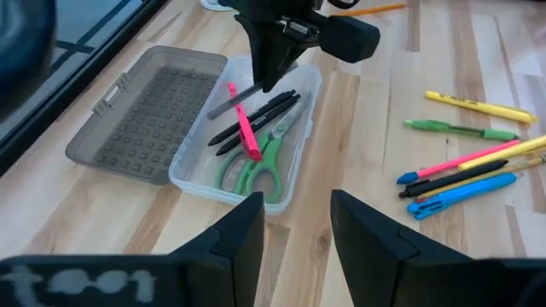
**Question:** In image coordinates, is the end effector's position left of the pink pen at x=412, y=176?
**Answer:** Yes.

**Question:** Lateral avoidance of the blue pen at x=440, y=201: which direction should the gripper move?
**Answer:** left

**Question:** Seen in this image, does the grey pen at x=249, y=92 lie right or left of the gripper?
**Answer:** left

